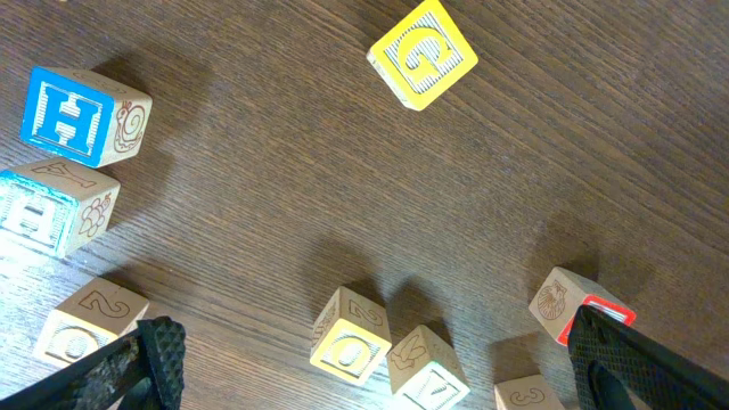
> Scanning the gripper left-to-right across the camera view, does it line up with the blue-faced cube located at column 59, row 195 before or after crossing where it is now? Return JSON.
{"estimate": "before"}
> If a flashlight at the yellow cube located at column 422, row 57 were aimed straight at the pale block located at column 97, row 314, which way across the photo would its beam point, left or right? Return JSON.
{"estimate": "left"}
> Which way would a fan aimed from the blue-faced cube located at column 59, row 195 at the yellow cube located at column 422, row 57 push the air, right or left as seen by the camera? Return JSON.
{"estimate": "right"}
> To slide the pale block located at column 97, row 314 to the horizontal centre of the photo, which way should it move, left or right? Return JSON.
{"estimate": "right"}
